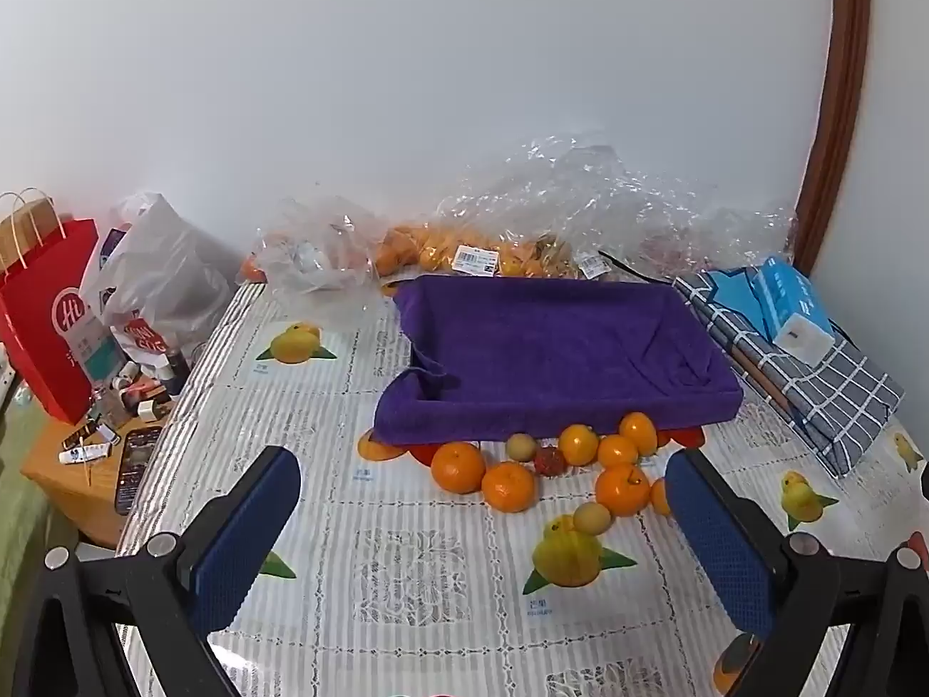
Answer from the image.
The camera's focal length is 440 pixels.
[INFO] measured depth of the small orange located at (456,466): 12.5 inches
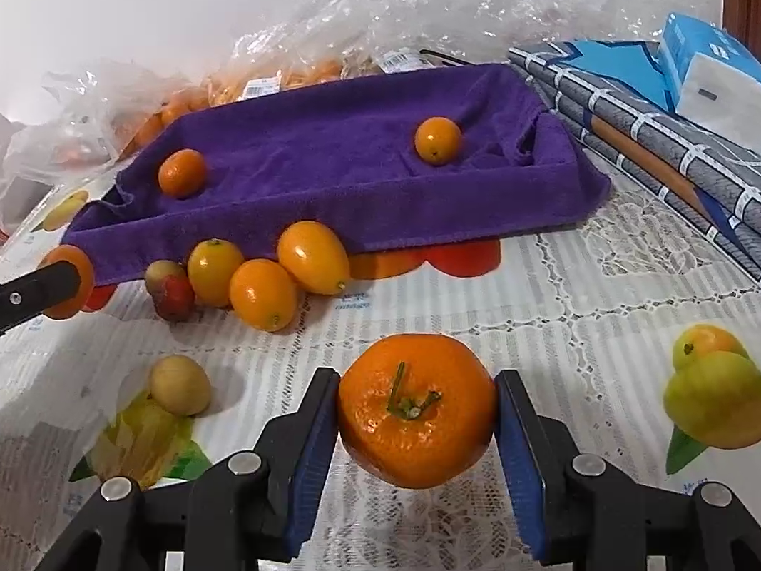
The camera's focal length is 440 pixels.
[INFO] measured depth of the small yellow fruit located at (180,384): 6.2 inches
